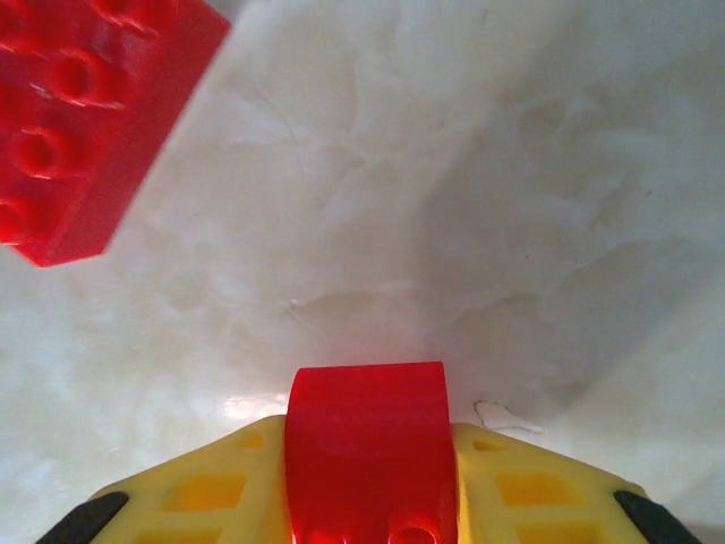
Out of the surface at column 263, row 413 and the small red brick near column 368, row 448, which one is the farther away? Answer: surface at column 263, row 413
Depth to the pale marbled desk near column 476, row 204, please. Measure in metres. Number only. Answer: 0.096
Depth to the surface at column 660, row 502, please. Measure in metres. Number only. Answer: 0.105
How much distance separates the camera from the larger studded red brick near column 79, row 113? Measure in metres. Number only. Answer: 0.082
need distance the small red brick near column 368, row 448 to the larger studded red brick near column 79, row 113
Measure in metres. Number only. Answer: 0.081
please estimate depth for the surface at column 519, row 69
Measure in metres. Number only. Answer: 0.089
Taking depth into account, what's the distance between the pale marbled desk near column 476, row 204 and the surface at column 88, row 475? Measure in metres. Number only. Answer: 0.129
Is the surface at column 504, row 209 at less than 0.2 metres from the camera? Answer: yes
